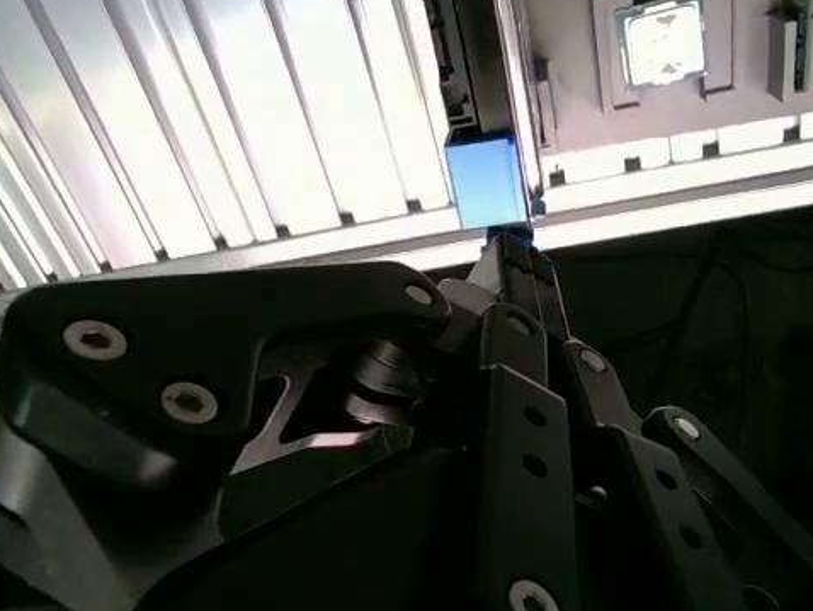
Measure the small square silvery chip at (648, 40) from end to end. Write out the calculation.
Actual size: about 3.7 cm
Opposite edges: (619, 43), (702, 36)
Size in the image = sqrt((702 - 619)^2 + (43 - 36)^2) = 83 px
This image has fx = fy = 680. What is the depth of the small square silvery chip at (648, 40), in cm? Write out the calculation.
Depth = focal length * actual size / size in the image = 680 * 3.7 / 83 = 30.3 cm
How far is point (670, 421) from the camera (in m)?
0.120
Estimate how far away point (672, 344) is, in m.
1.376
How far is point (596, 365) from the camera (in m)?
0.130
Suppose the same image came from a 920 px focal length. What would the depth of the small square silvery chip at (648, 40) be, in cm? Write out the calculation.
Depth = focal length * actual size / size in the image = 920 * 3.7 / 83 = 41.0 cm
